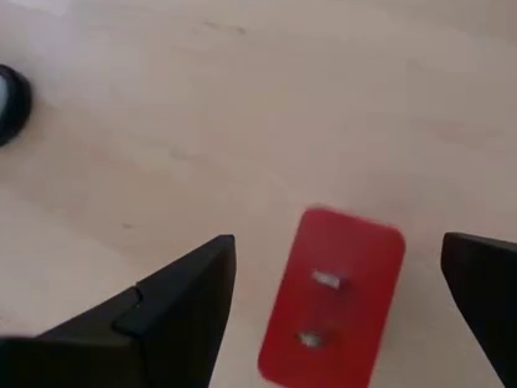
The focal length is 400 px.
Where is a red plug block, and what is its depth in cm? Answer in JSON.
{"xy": [320, 348], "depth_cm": 9.6}
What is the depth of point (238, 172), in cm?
17.2
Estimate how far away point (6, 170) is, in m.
0.203
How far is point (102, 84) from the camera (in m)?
0.200
